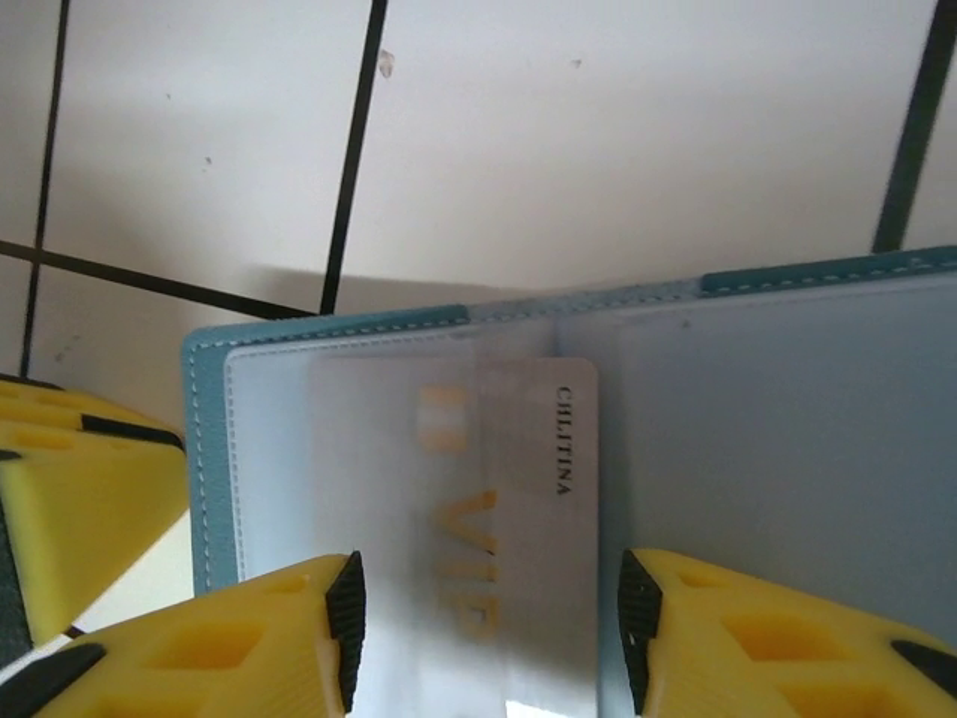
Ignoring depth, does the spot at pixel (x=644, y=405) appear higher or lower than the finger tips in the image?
In the image, the spot at pixel (x=644, y=405) appears higher than the finger tips.
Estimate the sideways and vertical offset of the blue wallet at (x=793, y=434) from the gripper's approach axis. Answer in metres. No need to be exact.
Move 0.05 metres to the right and 0.02 metres up.
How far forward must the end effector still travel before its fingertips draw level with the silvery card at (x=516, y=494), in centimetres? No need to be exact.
It's 1 centimetre.
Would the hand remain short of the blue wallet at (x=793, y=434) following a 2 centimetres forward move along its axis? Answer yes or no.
No.
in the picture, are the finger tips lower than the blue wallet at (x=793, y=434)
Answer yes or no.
Yes.
